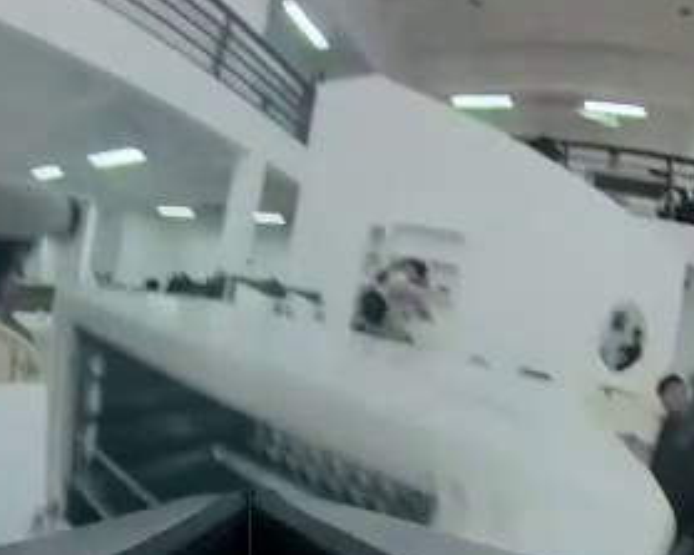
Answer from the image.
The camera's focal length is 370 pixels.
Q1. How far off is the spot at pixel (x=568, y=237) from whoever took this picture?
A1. 3.42 m

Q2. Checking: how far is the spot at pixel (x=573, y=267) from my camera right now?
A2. 3.38 m

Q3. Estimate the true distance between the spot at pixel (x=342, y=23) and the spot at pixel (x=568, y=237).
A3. 3.94 m

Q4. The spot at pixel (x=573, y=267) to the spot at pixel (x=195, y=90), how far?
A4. 3.65 m

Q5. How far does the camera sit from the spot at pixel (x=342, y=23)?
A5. 4.78 m

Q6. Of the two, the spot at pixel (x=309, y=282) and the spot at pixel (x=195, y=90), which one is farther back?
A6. the spot at pixel (x=309, y=282)

